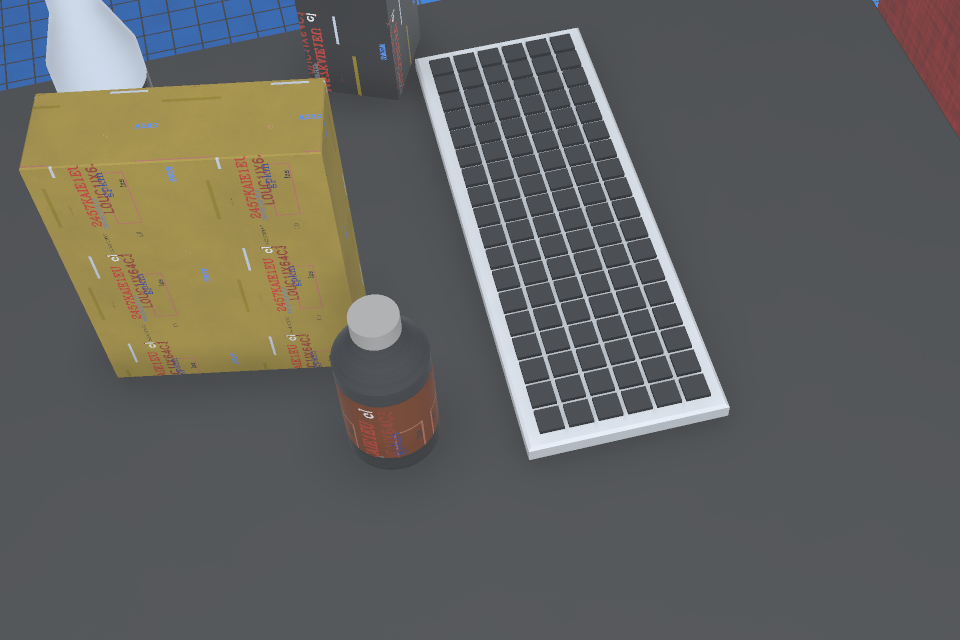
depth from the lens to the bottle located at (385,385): Approximately 0.781m
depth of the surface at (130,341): Approximately 0.869m
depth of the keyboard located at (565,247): Approximately 0.929m
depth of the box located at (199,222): Approximately 0.775m
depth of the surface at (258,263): Approximately 0.808m
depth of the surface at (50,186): Approximately 0.746m
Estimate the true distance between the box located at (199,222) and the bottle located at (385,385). Approximately 0.141m
